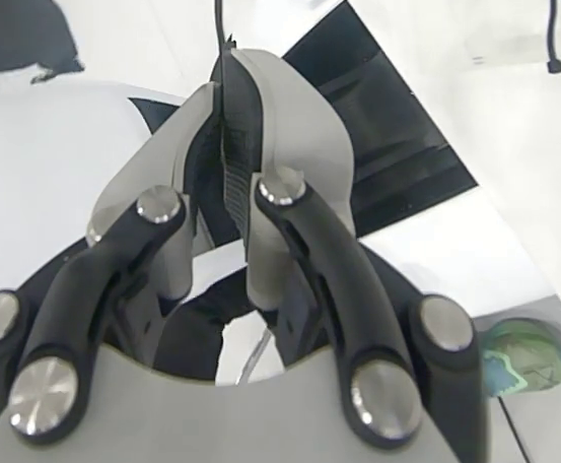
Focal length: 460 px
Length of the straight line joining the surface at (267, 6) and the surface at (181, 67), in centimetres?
I'd say 93.8 centimetres.

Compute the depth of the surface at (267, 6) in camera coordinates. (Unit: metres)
The depth is 0.720 metres.

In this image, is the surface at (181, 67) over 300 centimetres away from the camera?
no

